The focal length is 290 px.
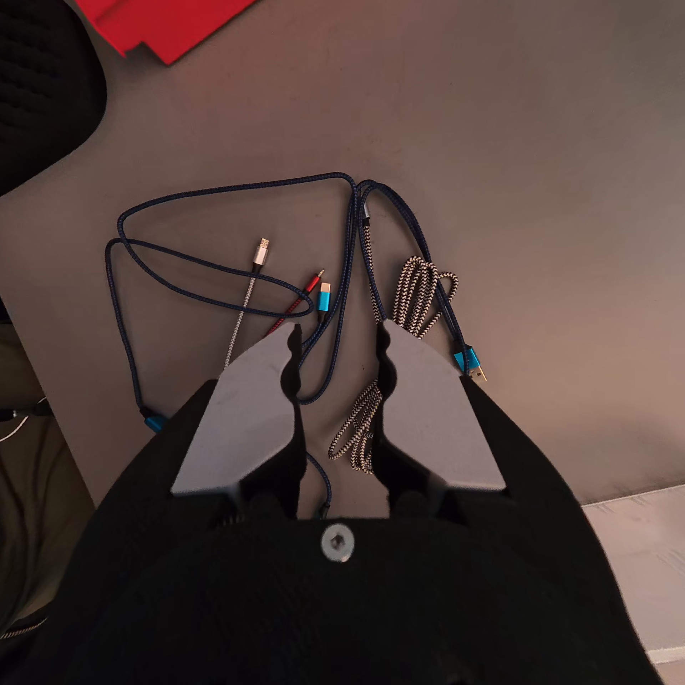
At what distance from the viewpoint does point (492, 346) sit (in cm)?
21.2

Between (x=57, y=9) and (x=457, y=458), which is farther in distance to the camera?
(x=57, y=9)

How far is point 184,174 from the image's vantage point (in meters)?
0.237

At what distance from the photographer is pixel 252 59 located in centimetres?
22.3

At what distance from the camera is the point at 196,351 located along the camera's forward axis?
0.246 meters

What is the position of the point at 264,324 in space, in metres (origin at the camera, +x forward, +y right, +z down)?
(0.236, -0.064, -0.015)

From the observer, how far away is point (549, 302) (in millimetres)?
205

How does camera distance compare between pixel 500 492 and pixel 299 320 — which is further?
pixel 299 320

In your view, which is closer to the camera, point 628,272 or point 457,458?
point 457,458

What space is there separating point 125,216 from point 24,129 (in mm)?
110

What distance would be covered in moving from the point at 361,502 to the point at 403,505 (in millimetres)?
200

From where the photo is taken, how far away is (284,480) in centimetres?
7.3

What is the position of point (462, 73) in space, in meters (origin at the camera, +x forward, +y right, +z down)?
(0.203, 0.085, -0.190)

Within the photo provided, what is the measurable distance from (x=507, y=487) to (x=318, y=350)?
179 millimetres

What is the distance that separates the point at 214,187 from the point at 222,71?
0.089 meters

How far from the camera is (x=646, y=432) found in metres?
0.201

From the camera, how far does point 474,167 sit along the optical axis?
0.675ft
